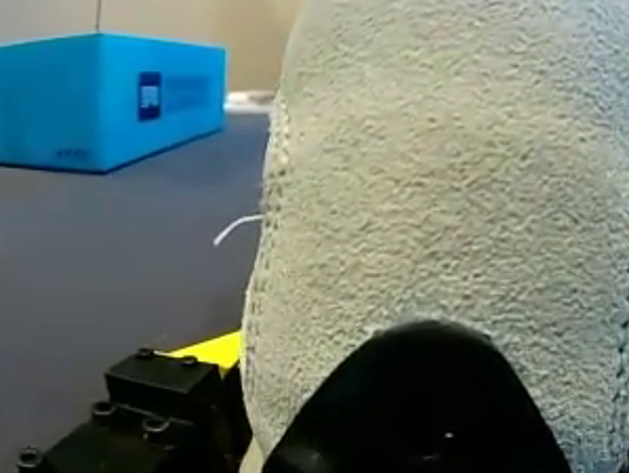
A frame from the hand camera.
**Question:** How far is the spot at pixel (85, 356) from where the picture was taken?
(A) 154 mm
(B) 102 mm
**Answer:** A

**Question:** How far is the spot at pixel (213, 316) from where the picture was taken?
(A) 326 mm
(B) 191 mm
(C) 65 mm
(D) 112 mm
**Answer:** B

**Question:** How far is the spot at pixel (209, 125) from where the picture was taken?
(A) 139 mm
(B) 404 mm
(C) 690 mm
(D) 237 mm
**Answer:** C

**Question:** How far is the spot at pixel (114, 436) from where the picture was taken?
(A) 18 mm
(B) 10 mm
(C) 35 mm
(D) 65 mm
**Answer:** D

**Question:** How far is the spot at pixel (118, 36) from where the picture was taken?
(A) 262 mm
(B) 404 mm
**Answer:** B

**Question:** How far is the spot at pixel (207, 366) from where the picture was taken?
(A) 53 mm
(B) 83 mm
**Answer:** B

